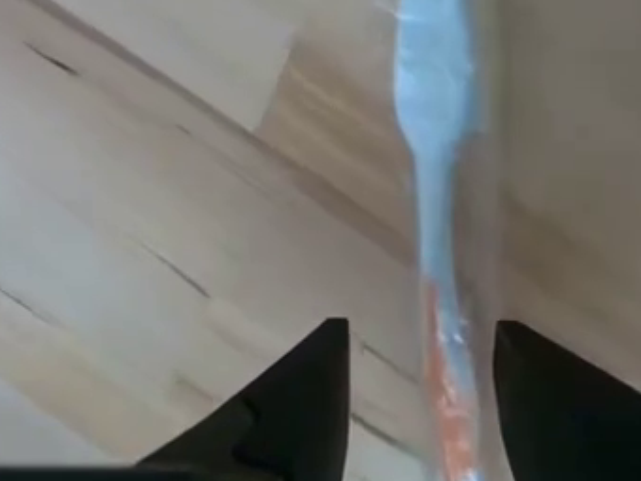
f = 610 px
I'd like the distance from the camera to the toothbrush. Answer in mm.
107 mm

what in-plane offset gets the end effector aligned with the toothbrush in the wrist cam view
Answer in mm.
Right 1 mm, then up 48 mm

